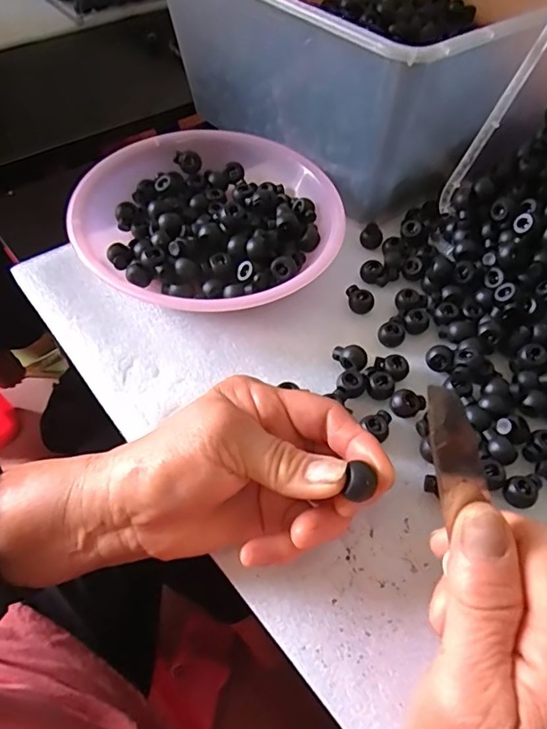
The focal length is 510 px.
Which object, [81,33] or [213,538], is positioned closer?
[213,538]

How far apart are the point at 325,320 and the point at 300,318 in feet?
0.060

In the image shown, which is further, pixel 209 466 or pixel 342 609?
pixel 342 609

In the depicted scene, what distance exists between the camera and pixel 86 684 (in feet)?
1.228

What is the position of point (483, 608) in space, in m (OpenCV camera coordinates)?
(0.070, 0.081, 0.169)

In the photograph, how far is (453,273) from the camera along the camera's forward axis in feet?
1.192

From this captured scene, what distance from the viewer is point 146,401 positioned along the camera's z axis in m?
0.320

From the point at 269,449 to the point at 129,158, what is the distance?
0.938ft

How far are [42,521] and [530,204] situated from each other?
0.369m

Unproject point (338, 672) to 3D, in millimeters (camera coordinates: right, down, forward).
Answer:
(30, 144, 238)

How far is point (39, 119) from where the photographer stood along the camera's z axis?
64.1 centimetres

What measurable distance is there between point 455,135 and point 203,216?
0.200 metres

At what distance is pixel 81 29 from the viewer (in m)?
0.605

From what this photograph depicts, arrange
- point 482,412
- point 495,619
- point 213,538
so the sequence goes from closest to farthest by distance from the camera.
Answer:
point 495,619
point 213,538
point 482,412

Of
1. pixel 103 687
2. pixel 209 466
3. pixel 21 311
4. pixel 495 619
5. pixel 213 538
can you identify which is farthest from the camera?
pixel 21 311

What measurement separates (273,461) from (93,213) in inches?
10.28

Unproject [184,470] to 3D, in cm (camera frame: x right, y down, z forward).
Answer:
(-3.9, 4.7, 22.5)

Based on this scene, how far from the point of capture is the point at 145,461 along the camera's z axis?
0.767 feet

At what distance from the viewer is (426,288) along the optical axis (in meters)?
0.378

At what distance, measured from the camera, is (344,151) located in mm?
387

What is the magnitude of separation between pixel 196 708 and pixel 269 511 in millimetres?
781

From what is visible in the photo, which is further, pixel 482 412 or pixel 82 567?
pixel 482 412

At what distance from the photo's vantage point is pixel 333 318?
0.362m
